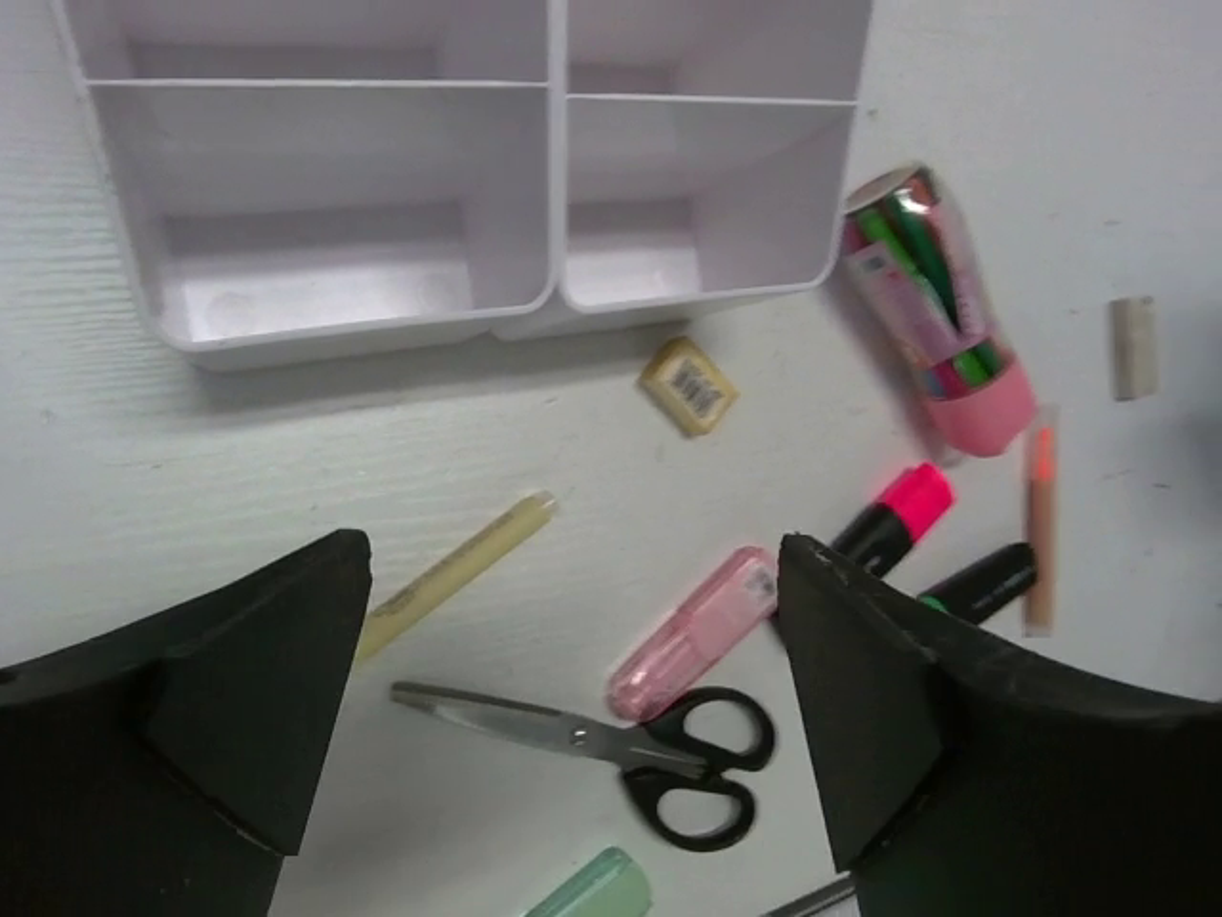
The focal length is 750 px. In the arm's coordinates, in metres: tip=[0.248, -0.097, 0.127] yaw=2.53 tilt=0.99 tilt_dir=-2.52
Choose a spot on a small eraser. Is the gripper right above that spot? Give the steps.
Small eraser: at (680, 377)
Going straight down, the gripper lands at: (426, 521)
Gap right in the image: about 0.092 m
Gap up in the image: about 0.053 m
Image right, in the arm's axes = (cos(yaw), sin(yaw)) = (cos(2.53), sin(2.53)) = (-0.819, 0.574)
Image up, in the arm's axes = (-sin(yaw), cos(yaw)) = (-0.574, -0.819)
Move = gap right * image right + gap up * image up = 0.092 * (-0.819, 0.574) + 0.053 * (-0.574, -0.819) = (-0.106, 0.009) m
Goal = tip + move = (0.248, -0.097) + (-0.106, 0.009) = (0.142, -0.088) m
Length of the move = sqrt((-0.106)^2 + 0.009^2) = 0.106 m
Lined up (within 0.02 m)? 0.106 >= 0.02, so no
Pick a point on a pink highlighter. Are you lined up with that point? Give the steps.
Pink highlighter: at (736, 597)
Going straight down, the gripper lands at: (426, 521)
Gap right in the image: about 0.119 m
Gap up in the image: about -0.032 m
Image right, in the arm's axes = (cos(yaw), sin(yaw)) = (cos(2.53), sin(2.53)) = (-0.819, 0.574)
Image up, in the arm's axes = (-sin(yaw), cos(yaw)) = (-0.574, -0.819)
Move = gap right * image right + gap up * image up = 0.119 * (-0.819, 0.574) + (-0.032) * (-0.574, -0.819) = (-0.079, 0.095) m
Goal = tip + move = (0.248, -0.097) + (-0.079, 0.095) = (0.169, -0.002) m
Length of the move = sqrt((-0.079)^2 + 0.095^2) = 0.124 m
Lined up (within 0.02 m)? 0.124 >= 0.02, so no
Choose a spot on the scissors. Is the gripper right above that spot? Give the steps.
Scissors: at (659, 755)
Going straight down, the gripper lands at: (426, 521)
Gap right in the image: about 0.090 m
Gap up in the image: about -0.092 m
Image right, in the arm's axes = (cos(yaw), sin(yaw)) = (cos(2.53), sin(2.53)) = (-0.819, 0.574)
Image up, in the arm's axes = (-sin(yaw), cos(yaw)) = (-0.574, -0.819)
Move = gap right * image right + gap up * image up = 0.090 * (-0.819, 0.574) + (-0.092) * (-0.574, -0.819) = (-0.021, 0.127) m
Goal = tip + move = (0.248, -0.097) + (-0.021, 0.127) = (0.227, 0.030) m
Length of the move = sqrt((-0.021)^2 + 0.127^2) = 0.129 m
Lined up (within 0.02 m)? 0.129 >= 0.02, so no
